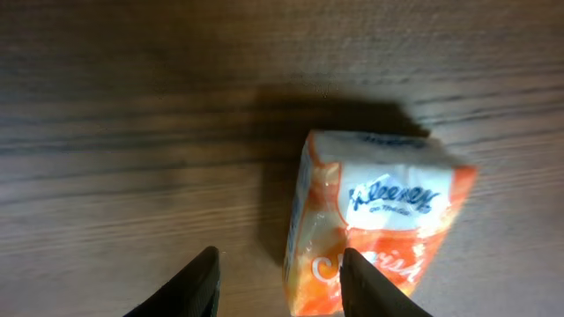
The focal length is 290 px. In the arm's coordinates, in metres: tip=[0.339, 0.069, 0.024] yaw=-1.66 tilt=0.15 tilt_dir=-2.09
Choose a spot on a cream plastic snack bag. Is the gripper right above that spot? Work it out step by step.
Cream plastic snack bag: at (382, 187)
Going straight down, the gripper lands at: (269, 203)
Error right in the image ≈ 0.033 m
Error up in the image ≈ 0.024 m
Image right, in the arm's axes = (cos(yaw), sin(yaw)) = (cos(-1.66), sin(-1.66)) = (-0.089, -0.996)
Image up, in the arm's axes = (-sin(yaw), cos(yaw)) = (0.996, -0.089)
Move = error right · image right + error up · image up = 0.033 · (-0.089, -0.996) + 0.024 · (0.996, -0.089) = (0.021, -0.035) m
New position = tip + move = (0.339, 0.069) + (0.021, -0.035) = (0.360, 0.034) m
Length of the move = √(0.021² + (-0.035)²) = 0.041 m
Lined up (within 0.02 m)? 0.041 ≥ 0.02, so no
